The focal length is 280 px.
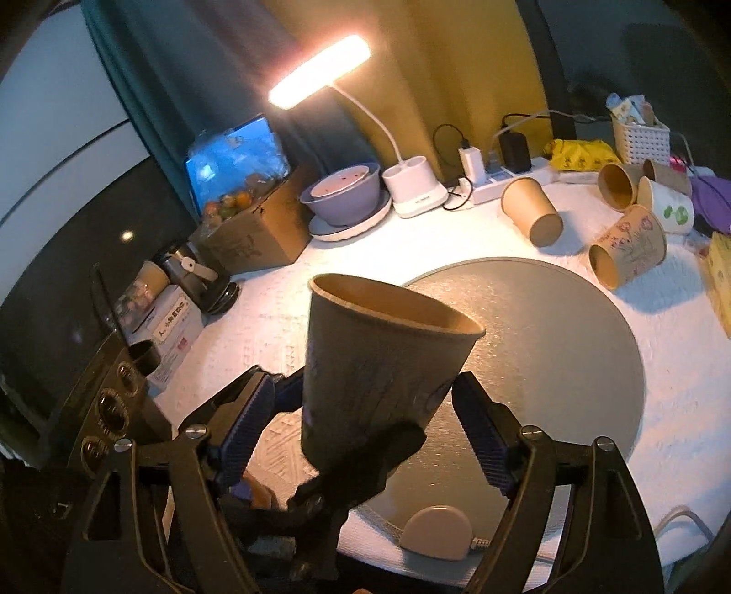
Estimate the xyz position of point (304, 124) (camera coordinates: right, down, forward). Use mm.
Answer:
(-130, -390, 535)

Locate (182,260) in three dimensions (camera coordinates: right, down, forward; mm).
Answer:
(-363, -77, 481)

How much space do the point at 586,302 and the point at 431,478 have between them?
0.23 metres

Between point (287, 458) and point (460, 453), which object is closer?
point (460, 453)

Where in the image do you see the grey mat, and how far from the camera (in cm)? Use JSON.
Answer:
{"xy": [549, 329], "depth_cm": 22.6}

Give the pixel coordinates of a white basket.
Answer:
(640,131)

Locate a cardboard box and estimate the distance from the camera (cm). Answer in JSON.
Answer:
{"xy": [250, 229], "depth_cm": 49.2}

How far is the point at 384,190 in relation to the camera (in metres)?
0.55

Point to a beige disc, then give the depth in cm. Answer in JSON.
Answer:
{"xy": [435, 526], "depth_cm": 14.3}

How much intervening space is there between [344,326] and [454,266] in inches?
11.57

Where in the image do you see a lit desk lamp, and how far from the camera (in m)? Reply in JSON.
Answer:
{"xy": [320, 73], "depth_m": 0.286}

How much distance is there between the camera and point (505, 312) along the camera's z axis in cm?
26.5

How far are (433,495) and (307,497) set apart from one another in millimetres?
139

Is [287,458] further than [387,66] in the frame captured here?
No

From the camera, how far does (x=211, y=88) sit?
0.46 metres

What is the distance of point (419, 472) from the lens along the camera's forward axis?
0.632 ft

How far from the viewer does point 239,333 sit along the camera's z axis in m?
0.45

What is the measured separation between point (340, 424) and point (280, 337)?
319mm

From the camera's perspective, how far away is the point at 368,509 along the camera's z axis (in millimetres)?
183

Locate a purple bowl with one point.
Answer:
(341, 188)

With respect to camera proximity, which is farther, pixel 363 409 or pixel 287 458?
pixel 287 458

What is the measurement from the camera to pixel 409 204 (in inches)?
19.72

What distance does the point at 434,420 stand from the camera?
221 mm
